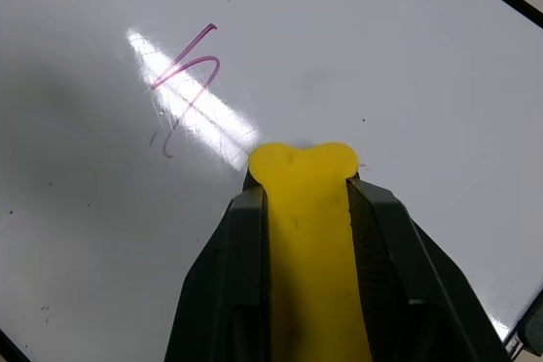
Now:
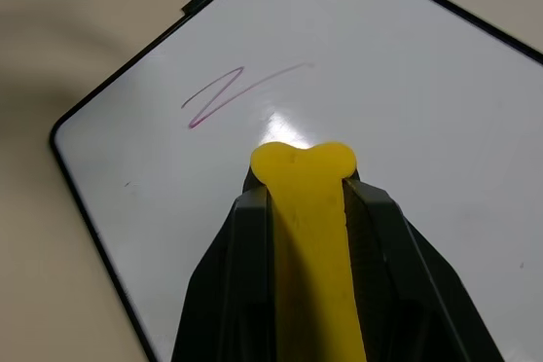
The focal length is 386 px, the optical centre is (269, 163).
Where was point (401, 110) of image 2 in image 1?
out of view
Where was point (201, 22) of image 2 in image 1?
out of view
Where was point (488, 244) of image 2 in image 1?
[323, 93]
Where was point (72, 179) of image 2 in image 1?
out of view
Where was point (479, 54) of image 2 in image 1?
out of view
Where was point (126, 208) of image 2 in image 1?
out of view
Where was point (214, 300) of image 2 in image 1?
on the gripper
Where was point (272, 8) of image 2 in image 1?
out of view
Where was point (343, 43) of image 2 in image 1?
out of view
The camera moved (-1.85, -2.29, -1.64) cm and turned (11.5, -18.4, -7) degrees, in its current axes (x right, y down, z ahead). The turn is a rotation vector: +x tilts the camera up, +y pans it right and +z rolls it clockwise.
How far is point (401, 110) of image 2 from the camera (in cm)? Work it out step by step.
Match in image 1: out of view, so can't triangulate
Depth by eye: about 16.5 cm
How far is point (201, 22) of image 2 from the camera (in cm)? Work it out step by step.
Match in image 1: out of view, so can't triangulate
Depth by eye: about 21.5 cm
